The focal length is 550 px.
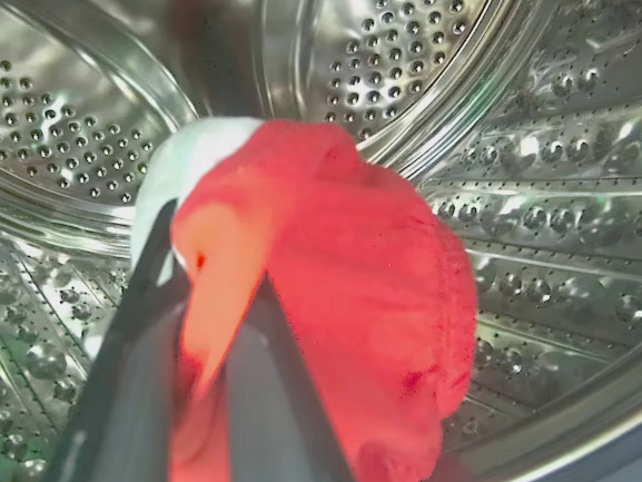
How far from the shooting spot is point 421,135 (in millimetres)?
457

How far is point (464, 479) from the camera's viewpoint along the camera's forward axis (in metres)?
0.205

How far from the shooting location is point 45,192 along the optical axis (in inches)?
16.60

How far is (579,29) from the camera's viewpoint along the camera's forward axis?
0.364 metres

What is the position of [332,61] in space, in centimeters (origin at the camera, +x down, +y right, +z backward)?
(-14.5, 1.0, -44.1)

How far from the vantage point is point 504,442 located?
0.209 m

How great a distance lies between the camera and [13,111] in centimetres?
37.5

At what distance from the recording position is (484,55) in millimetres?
424

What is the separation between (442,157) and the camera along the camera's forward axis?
1.457ft

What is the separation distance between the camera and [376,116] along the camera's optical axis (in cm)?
46.7
